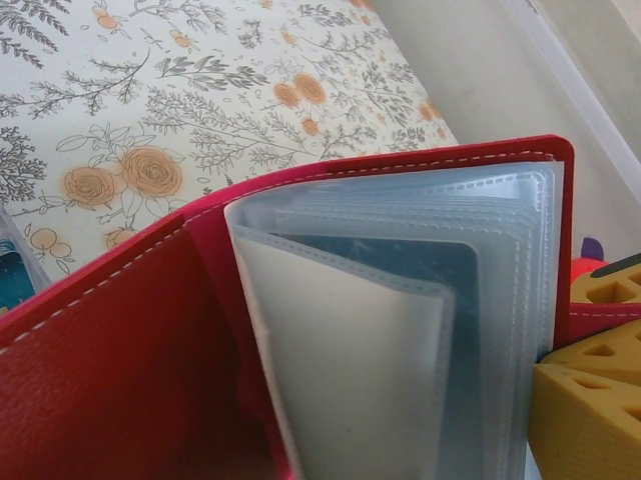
1. Which way should a virtual pan shift the view, left or right, so that the red cover at (132, 372) drifts toward the edge?
right
2. Hit the red cover at (132, 372) sideways toward the farthest side edge of the frame. Which way is that, left or right?
right
